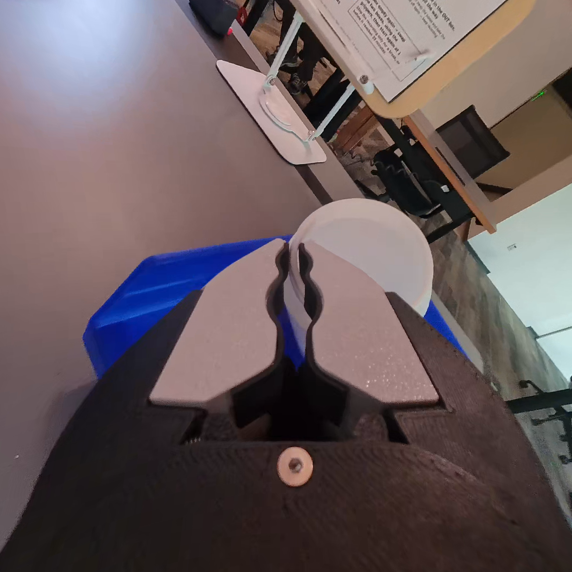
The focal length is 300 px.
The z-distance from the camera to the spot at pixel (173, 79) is 384 millimetres.
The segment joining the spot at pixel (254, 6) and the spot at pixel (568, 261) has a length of 4459 millimetres.
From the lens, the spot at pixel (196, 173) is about 332 millimetres away.
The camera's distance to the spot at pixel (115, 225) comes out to 244 millimetres.
